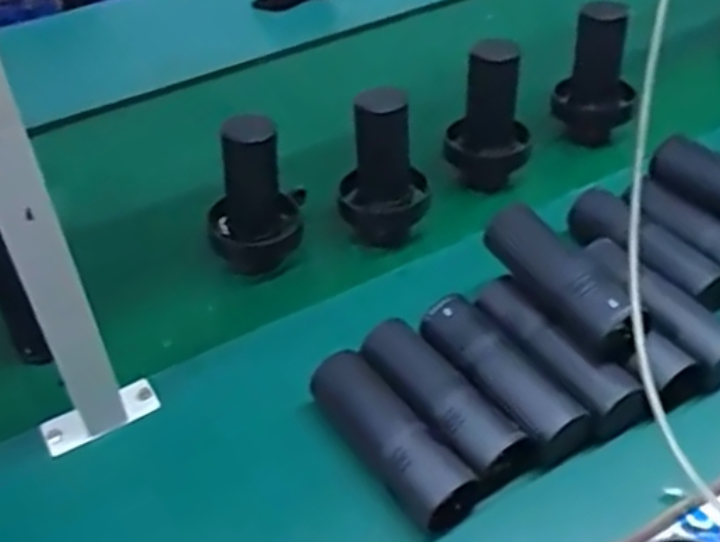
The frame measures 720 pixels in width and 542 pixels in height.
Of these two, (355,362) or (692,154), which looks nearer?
(355,362)

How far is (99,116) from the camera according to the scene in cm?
112.4

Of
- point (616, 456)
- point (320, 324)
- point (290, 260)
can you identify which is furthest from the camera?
point (290, 260)

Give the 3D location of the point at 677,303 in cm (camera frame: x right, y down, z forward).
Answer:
(27.6, 2.8, 73.0)

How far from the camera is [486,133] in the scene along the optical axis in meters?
0.972

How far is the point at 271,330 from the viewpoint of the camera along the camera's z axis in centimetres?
78.7

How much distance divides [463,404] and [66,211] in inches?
31.31

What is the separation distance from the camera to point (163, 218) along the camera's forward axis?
2.969 ft

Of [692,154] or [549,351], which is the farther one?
[692,154]

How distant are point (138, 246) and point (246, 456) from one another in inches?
11.74

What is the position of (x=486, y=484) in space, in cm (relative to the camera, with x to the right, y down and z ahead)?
(9.8, 16.6, 65.0)

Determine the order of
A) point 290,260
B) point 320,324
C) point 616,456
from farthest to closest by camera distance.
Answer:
point 290,260, point 320,324, point 616,456

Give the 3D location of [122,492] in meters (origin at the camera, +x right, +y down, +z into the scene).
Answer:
(-0.212, 0.197, 0.727)

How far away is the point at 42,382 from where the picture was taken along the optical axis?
30.02 inches

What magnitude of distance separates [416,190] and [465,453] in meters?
0.323

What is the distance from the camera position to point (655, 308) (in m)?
0.719

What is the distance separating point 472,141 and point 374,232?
0.184 m

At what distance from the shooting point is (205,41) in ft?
4.874

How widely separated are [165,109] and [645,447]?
2.593 feet

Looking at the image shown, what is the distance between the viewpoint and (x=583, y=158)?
1068mm

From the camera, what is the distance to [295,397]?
74.4 cm

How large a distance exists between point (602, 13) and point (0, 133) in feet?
2.259

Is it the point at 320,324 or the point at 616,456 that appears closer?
the point at 616,456
